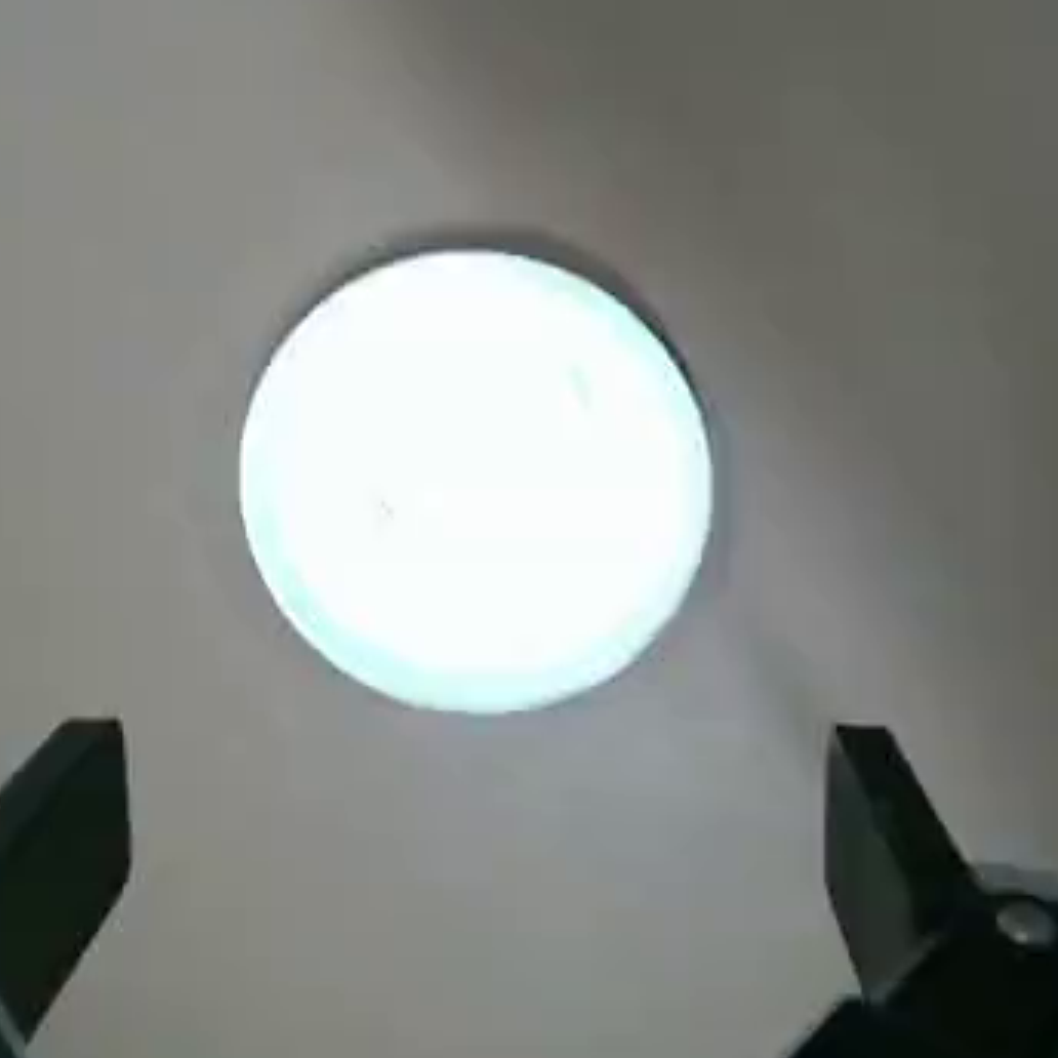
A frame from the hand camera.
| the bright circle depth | 47.9 centimetres |
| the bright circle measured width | 18.6 centimetres |
